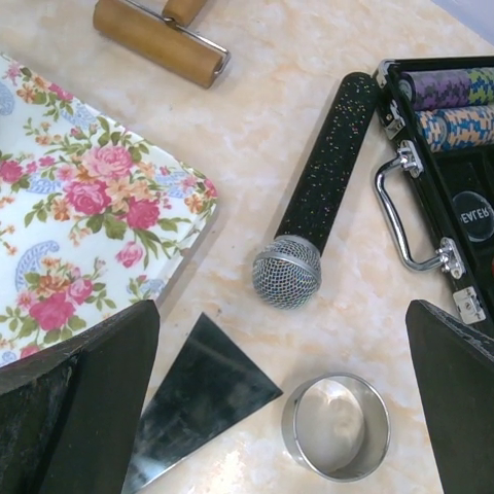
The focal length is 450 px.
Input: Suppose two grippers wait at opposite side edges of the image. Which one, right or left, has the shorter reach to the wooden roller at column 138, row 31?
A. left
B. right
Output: A.
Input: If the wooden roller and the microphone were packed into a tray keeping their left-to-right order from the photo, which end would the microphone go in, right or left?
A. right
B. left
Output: A.
